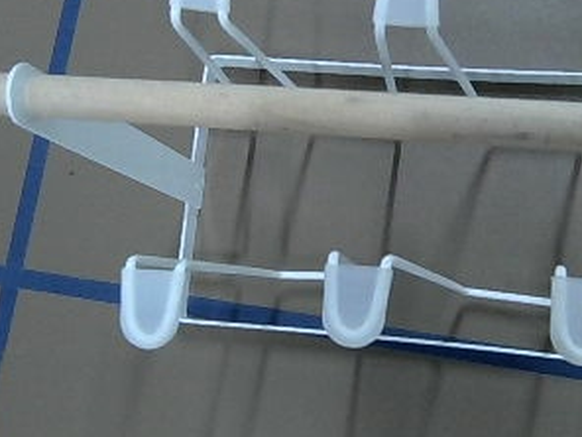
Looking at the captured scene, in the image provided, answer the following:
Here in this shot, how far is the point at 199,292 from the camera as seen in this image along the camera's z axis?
0.445 m

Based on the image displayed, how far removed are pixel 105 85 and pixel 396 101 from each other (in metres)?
0.091

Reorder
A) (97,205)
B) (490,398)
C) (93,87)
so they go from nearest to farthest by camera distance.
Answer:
(93,87) → (490,398) → (97,205)

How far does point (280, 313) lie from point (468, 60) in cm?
15.1

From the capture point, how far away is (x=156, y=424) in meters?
0.442

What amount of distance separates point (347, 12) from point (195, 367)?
189mm

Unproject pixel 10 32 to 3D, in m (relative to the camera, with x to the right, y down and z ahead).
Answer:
(-0.148, -0.099, 0.497)

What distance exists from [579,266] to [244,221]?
0.160 meters

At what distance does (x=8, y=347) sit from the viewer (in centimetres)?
46.8

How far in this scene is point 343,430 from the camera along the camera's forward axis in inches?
16.52

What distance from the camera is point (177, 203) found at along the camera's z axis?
1.499 feet

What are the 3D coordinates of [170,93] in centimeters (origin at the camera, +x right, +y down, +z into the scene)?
(-3.6, -3.8, 27.7)

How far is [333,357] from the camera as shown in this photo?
0.426 m

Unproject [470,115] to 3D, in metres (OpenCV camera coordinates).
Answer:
(0.050, -0.029, 0.252)

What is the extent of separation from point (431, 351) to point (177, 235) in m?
0.137

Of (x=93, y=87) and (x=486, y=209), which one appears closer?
(x=93, y=87)

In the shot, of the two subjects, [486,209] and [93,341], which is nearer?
[486,209]

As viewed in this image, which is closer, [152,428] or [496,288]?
[496,288]

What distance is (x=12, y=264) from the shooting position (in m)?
0.475

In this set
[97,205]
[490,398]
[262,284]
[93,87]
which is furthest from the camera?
[97,205]

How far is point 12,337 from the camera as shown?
468 mm

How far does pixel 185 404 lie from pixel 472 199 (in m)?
0.168

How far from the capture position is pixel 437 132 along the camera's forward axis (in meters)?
0.256
